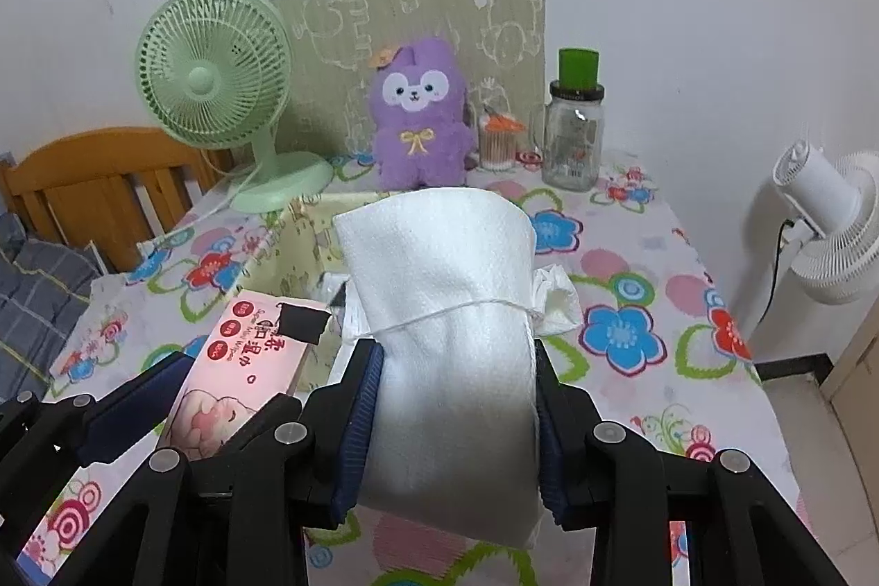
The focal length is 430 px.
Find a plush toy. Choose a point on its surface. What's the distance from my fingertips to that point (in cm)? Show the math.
Where the fingertips would meet: pixel (452, 362), depth: about 12.9 cm
Plush toy: pixel (423, 139), depth: about 55.1 cm
Ahead = object depth - fingertip depth = 55.1 - 12.9 = 42.2 cm
Right of the fingertips: about -3.5 cm
Down from the fingertips: about -17.4 cm
Straight-line distance = sqrt(ahead^2 + right^2 + down^2) = sqrt(42.2^2 + (-3.5)^2 + (-17.4)^2) = 45.8 cm
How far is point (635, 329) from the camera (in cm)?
35.9
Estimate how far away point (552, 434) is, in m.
0.078
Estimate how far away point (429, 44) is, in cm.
58.0
